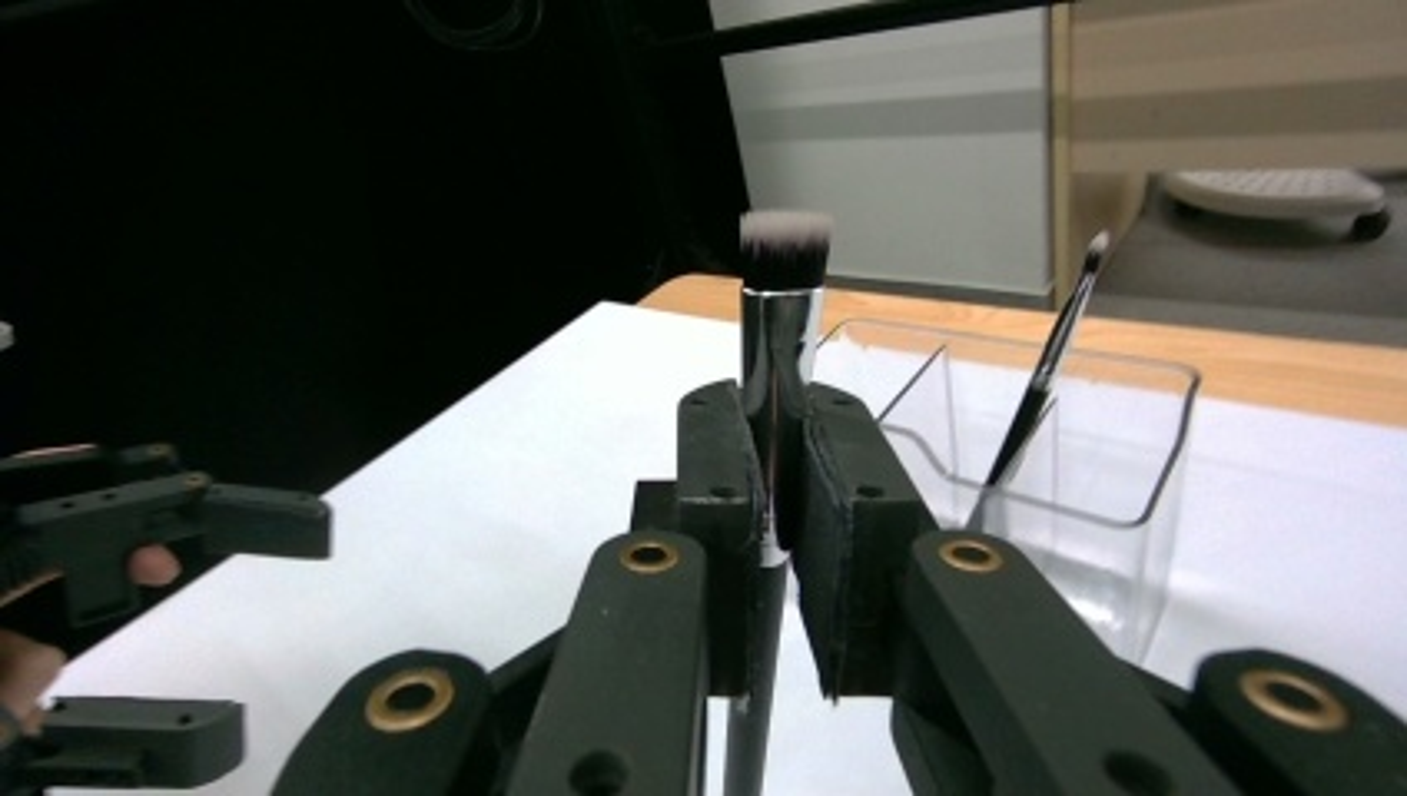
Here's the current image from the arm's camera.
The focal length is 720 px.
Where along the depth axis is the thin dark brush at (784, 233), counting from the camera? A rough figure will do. It's roughly 90 millimetres from the lens.
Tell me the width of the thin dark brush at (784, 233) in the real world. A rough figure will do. My estimate is 11 millimetres.
